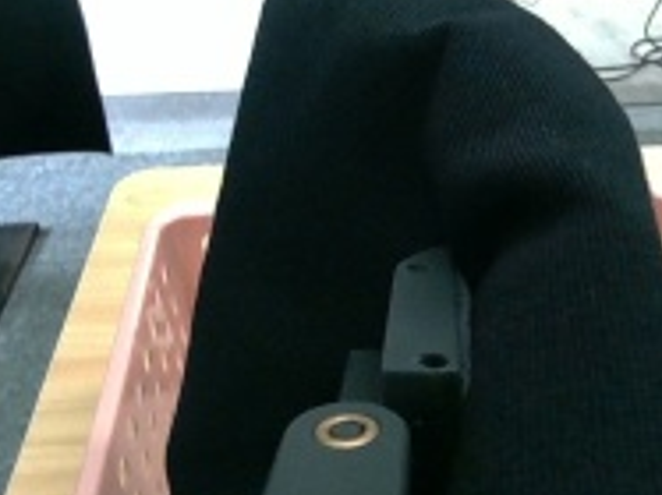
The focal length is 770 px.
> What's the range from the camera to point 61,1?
~1229 mm
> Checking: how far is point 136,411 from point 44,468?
~92 mm
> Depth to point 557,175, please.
~82 mm
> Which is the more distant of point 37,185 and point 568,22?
point 568,22
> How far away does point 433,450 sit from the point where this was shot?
~77 mm
